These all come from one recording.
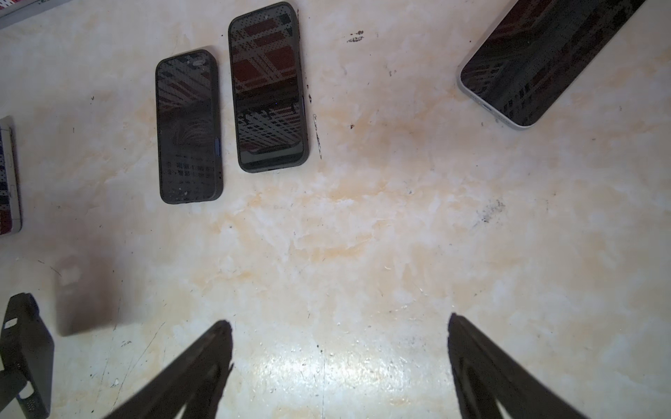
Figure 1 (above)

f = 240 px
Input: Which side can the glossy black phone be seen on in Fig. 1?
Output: left
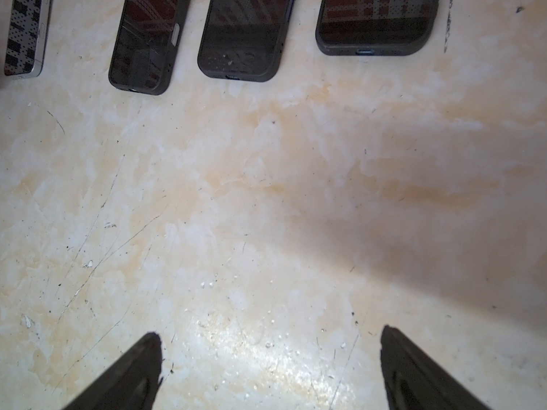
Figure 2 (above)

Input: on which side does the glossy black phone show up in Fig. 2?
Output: right
